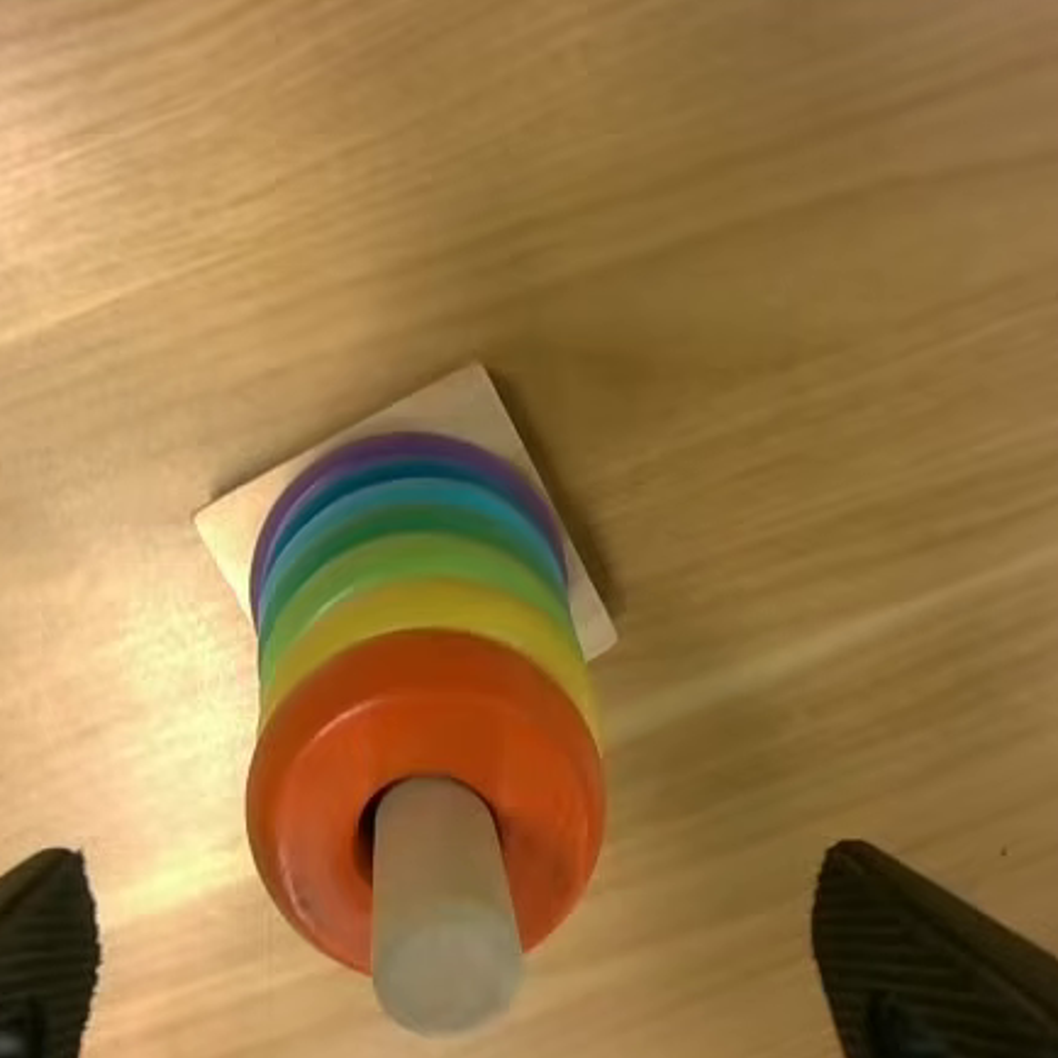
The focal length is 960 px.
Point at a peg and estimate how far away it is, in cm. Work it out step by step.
Location: (444, 915)
Edges: (374, 906), (513, 906)
Span in pixels = 513 − 374 = 139 px
True span ≈ 1.4 cm
Depth = focal length × true span / span in pixels = 960 × 1.4 / 139 = 9.7 cm
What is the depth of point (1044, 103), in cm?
25.1
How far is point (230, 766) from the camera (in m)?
0.277
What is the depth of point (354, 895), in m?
0.121
